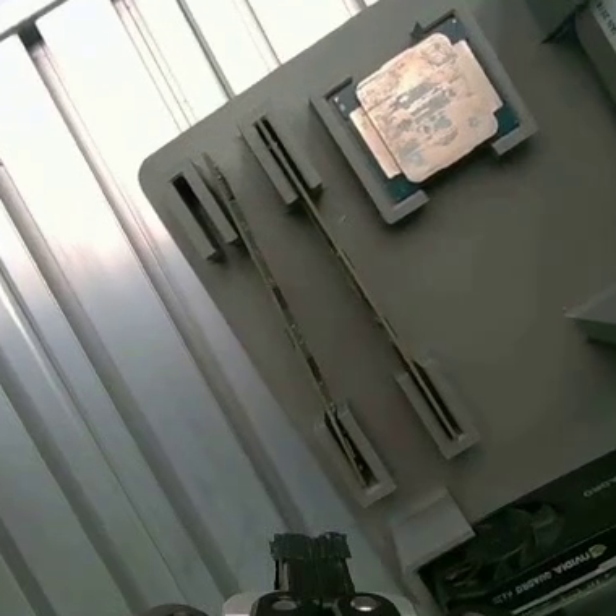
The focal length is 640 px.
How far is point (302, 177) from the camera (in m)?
0.232
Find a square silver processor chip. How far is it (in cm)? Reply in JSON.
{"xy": [430, 101], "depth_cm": 23.1}
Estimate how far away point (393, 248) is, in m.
0.250
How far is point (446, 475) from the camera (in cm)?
25.8
